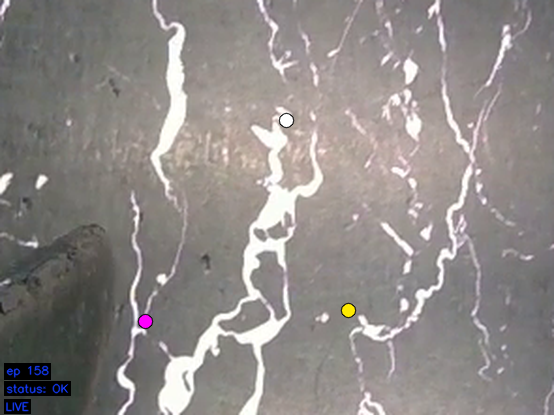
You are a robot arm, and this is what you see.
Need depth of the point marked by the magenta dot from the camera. 29.5 centimeters.
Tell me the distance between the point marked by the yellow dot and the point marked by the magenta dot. 7.4 centimeters.
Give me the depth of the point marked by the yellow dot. 30.9 centimeters.
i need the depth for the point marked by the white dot 30.7 centimeters.
